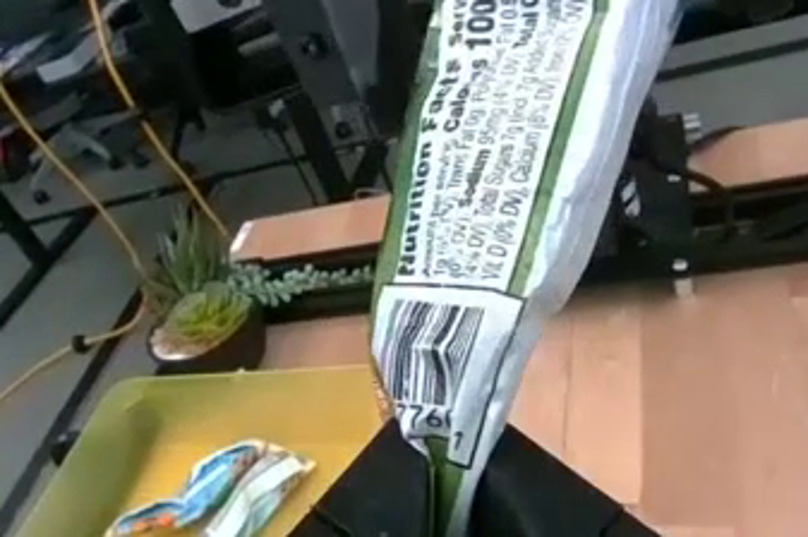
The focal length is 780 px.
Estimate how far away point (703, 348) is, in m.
0.504
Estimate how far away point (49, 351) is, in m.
2.666
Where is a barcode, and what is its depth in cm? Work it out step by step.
Position in the image: (430, 351)
Edge pixels: (423, 403), (435, 305)
Span in pixels = √((435 - 423)² + (403 - 305)²) = 99 px
Physical span ≈ 1.2 cm
Depth = focal length · physical span / span in pixels = 780 · 1.2 / 99 = 9.5 cm
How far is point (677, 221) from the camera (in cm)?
55.2
